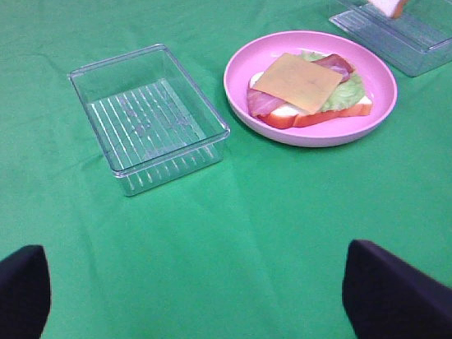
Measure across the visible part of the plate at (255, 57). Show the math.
Real span ~ 20.7 cm
Edge pixels: (224, 88), (396, 88)
Span in pixels = 396 - 224 = 172 px
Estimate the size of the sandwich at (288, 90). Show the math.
Real span ~ 14.7 cm
Edge pixels: (247, 98), (360, 77)
Span in pixels = sqrt((360 - 247)**2 + (98 - 77)**2) = 115 px
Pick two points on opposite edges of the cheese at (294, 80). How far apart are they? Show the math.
Real span ~ 8.6 cm
Edge pixels: (267, 68), (329, 95)
Span in pixels = sqrt((329 - 267)**2 + (95 - 68)**2) = 68 px
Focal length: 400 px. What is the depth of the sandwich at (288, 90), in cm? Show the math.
Distance from the camera = focal length * real span / span in pixels = 400 * 14.7 / 115 = 51.1 cm
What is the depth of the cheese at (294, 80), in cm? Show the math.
Distance from the camera = focal length * real span / span in pixels = 400 * 8.6 / 68 = 50.6 cm
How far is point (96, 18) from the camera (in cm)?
68.4
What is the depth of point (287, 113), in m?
0.480
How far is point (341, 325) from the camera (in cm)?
34.6
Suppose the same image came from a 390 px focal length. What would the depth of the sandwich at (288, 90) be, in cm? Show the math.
Distance from the camera = focal length * real span / span in pixels = 390 * 14.7 / 115 = 49.9 cm
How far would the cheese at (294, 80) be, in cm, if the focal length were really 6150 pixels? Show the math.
Distance from the camera = focal length * real span / span in pixels = 6150 * 8.6 / 68 = 777.8 cm
